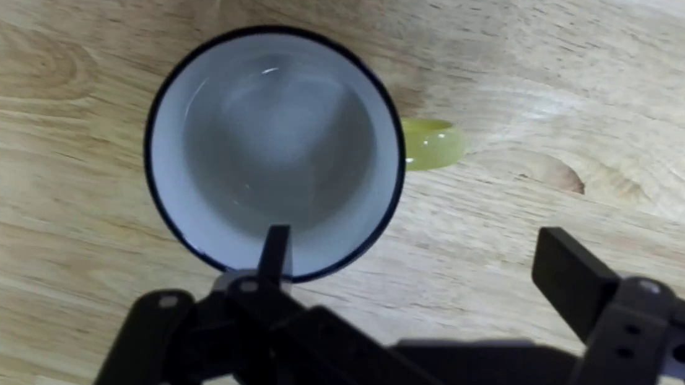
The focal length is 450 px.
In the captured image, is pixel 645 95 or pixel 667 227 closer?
pixel 645 95

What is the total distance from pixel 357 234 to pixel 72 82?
0.570ft

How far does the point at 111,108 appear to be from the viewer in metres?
0.241

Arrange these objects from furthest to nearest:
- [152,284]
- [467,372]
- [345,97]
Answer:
1. [152,284]
2. [345,97]
3. [467,372]

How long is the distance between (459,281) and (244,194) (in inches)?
5.42

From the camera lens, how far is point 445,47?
241 mm

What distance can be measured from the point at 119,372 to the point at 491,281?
233 mm

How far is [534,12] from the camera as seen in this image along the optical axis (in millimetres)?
239

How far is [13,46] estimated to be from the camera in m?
0.232

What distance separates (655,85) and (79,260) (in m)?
0.339

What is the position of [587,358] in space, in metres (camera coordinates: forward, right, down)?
(0.084, 0.044, 0.030)

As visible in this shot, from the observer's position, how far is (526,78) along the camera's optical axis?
0.811ft

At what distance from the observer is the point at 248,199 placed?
23.9 centimetres

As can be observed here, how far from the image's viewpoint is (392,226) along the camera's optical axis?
0.872 ft

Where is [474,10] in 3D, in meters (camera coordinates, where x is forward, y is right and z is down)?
(0.237, 0.069, -0.095)

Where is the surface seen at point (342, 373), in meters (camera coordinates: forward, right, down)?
(0.080, 0.000, 0.032)

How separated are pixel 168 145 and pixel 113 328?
0.160m

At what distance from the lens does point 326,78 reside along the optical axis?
229 mm

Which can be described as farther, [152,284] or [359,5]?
[152,284]

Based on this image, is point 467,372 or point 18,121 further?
point 18,121

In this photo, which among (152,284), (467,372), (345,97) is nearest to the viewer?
(467,372)

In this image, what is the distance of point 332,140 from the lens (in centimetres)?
23.9

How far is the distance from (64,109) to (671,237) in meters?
0.353
